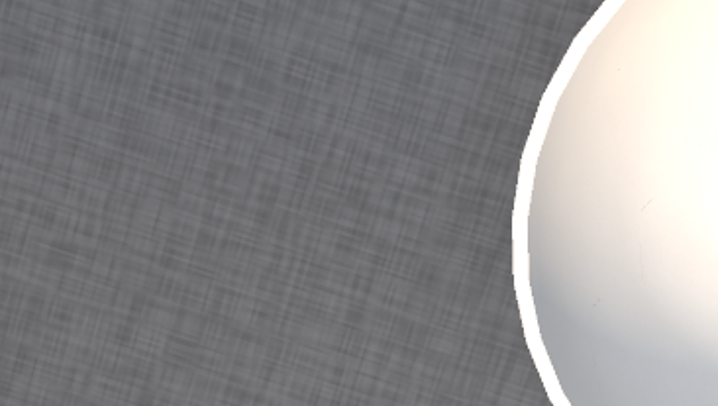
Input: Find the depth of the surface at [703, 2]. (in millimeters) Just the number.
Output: 251
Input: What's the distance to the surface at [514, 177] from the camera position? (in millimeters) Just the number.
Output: 287
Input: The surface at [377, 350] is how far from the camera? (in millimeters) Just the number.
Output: 303
